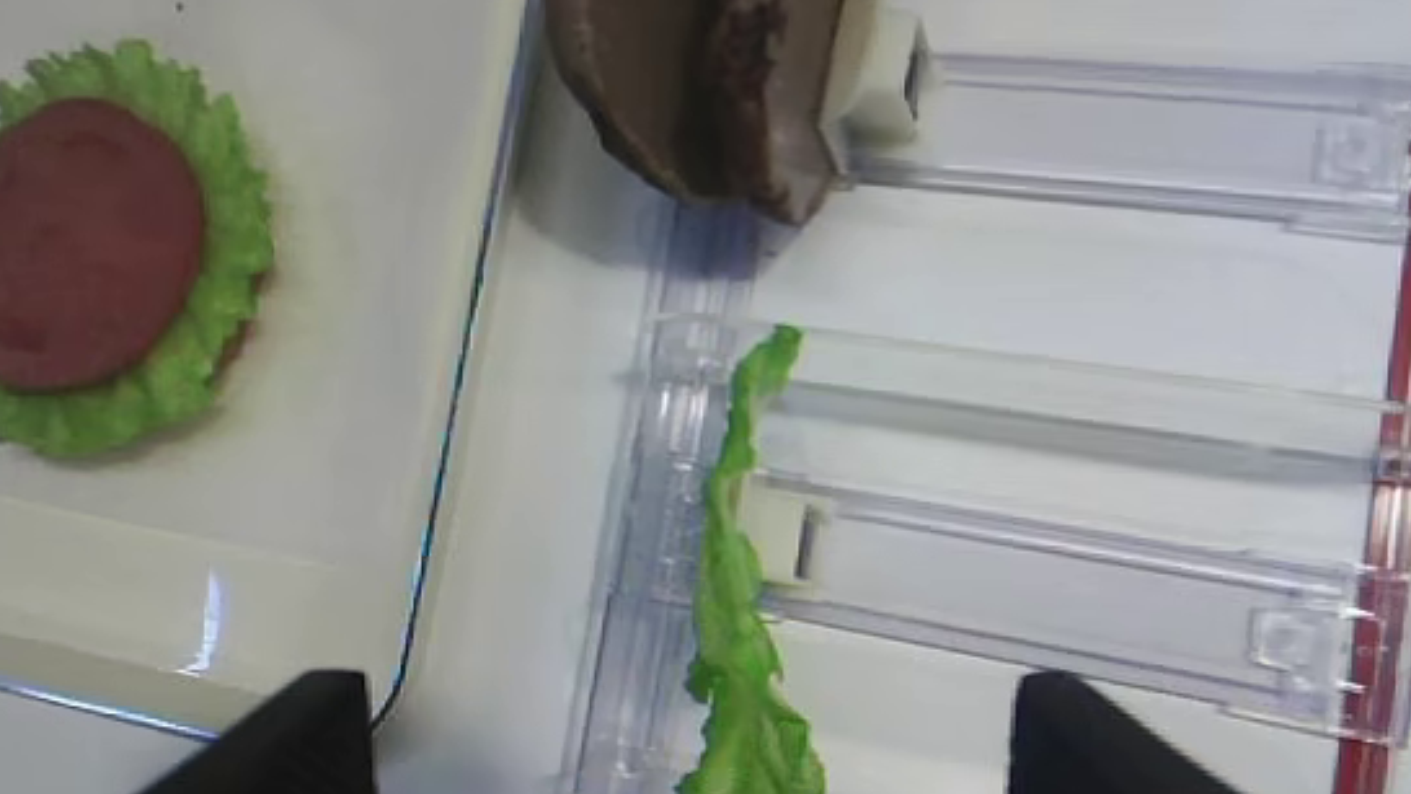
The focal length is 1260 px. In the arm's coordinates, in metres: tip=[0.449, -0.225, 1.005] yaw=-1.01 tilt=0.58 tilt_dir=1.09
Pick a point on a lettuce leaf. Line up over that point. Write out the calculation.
Lettuce leaf: at (748, 645)
Spot straight below the gripper: (944, 669)
Error right in the image: about -0.020 m
Error up in the image: about 0.007 m
Image right, in the arm's axes = (cos(yaw), sin(yaw)) = (cos(-1.01), sin(-1.01)) = (0.532, -0.847)
Image up, in the arm's axes = (-sin(yaw), cos(yaw)) = (0.847, 0.532)
Move = error right * image right + error up * image up = -0.020 * (0.532, -0.847) + 0.007 * (0.847, 0.532) = (-0.005, 0.021) m
Goal = tip + move = (0.449, -0.225) + (-0.005, 0.021) = (0.444, -0.204) m
Distance to move = sqrt((-0.005)^2 + 0.021^2) = 0.022 m
Lined up to begin with (within 0.02 m)? 0.022 >= 0.02, so no
